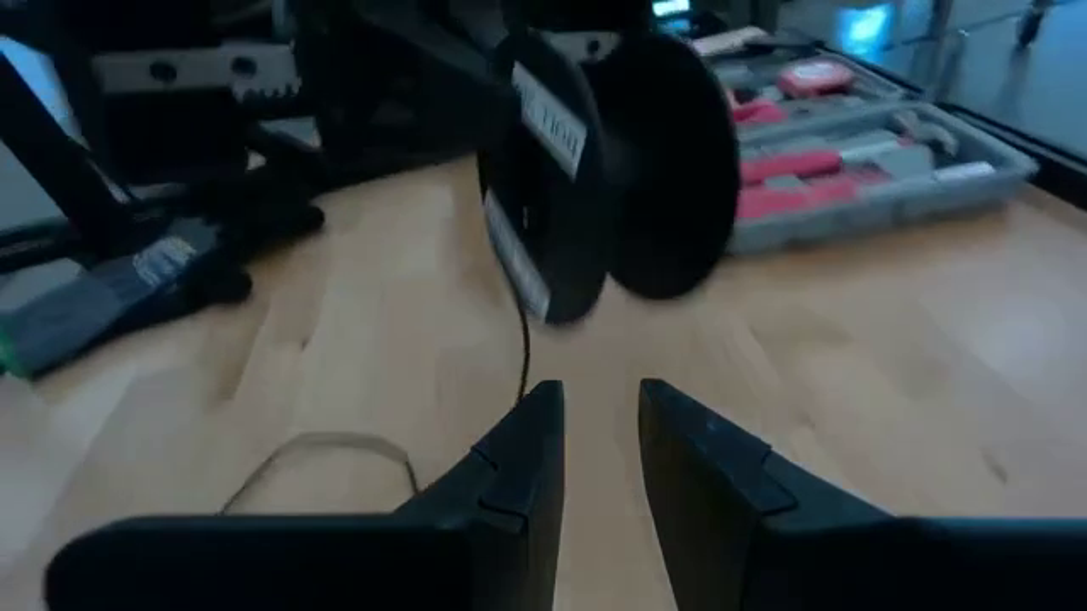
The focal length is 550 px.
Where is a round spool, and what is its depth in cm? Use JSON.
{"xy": [549, 194], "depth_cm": 11.9}
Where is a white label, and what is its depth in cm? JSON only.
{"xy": [561, 133], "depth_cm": 11.1}
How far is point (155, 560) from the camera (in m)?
0.035
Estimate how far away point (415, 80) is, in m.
0.137
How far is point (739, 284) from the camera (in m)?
0.325
